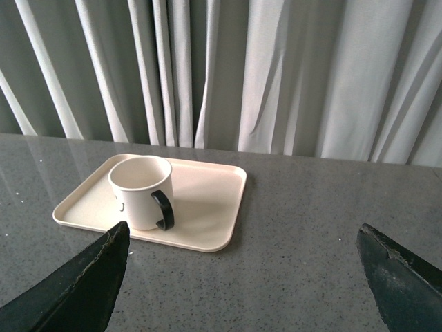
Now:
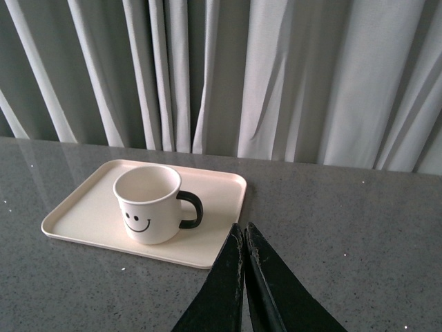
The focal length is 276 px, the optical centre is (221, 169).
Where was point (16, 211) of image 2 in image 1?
[28, 202]
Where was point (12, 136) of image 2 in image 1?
[20, 133]
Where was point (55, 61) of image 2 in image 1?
[63, 61]
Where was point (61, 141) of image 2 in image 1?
[67, 137]
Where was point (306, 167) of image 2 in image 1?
[304, 159]
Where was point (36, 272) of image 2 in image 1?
[49, 256]
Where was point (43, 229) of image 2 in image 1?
[54, 217]
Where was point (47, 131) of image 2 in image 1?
[55, 128]
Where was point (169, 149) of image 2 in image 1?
[172, 144]
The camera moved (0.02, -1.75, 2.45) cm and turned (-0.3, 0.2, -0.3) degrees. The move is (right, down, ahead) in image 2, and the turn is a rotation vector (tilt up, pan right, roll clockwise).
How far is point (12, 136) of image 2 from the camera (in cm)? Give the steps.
Match in image 1: (20, 133)
Lens distortion: small
Without the rotation = (20, 133) rotated by (0.3, -0.2, 0.3) degrees = (19, 130)
Shift in x = 19 - 12 = 7 px, too small to triangulate
Estimated depth ≈ 74.5 cm
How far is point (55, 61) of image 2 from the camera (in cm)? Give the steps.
Match in image 1: (63, 61)
Lens distortion: small
Without the rotation = (63, 61) rotated by (0.3, -0.2, 0.3) degrees = (62, 58)
Shift in x = 62 - 55 = 7 px, too small to triangulate
Estimated depth ≈ 59.5 cm
